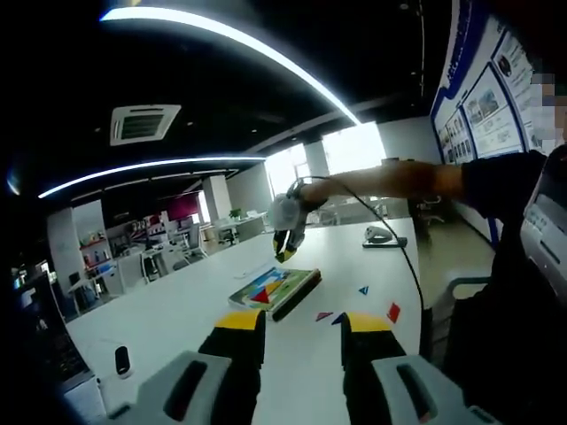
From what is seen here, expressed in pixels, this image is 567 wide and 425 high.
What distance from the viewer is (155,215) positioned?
4655 mm

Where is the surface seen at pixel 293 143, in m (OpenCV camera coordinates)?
(-0.106, -2.325, 4.795)

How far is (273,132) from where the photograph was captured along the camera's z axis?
402.7cm

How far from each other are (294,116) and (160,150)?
2.834m

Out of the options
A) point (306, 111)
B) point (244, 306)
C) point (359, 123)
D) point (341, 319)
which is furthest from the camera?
point (359, 123)

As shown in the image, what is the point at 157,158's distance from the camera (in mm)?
2899

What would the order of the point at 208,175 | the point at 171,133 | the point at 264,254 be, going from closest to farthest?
the point at 264,254 → the point at 171,133 → the point at 208,175

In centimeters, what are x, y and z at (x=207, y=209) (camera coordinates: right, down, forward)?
(-278.8, -58.2, 532.1)

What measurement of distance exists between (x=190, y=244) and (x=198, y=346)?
2665 millimetres

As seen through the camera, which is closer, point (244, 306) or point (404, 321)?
point (404, 321)

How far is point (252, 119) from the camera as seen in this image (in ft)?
10.147

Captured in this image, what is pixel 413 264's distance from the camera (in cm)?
42.9

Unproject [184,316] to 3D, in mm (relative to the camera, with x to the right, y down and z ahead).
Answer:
(-321, 251, 418)

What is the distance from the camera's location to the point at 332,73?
2.105m

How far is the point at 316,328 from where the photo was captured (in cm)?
31.1

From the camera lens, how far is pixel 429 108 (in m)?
2.986

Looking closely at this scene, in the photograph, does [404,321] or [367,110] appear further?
[367,110]

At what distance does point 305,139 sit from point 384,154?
2117 mm

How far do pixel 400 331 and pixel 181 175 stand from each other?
569.6cm

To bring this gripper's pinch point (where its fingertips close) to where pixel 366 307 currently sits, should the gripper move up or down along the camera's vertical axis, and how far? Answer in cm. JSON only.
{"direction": "down", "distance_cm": 10.7}

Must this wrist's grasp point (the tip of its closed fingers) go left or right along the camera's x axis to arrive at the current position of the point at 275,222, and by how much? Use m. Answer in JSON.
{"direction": "left", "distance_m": 0.043}

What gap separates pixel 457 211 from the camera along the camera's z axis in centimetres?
315.8

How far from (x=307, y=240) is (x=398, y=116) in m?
4.398

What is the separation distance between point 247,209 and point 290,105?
349.8 cm

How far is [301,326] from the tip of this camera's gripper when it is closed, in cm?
24.4

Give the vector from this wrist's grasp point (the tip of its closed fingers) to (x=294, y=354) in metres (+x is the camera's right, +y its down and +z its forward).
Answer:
(-0.002, 0.154, 0.129)

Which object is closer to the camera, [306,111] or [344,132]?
[306,111]
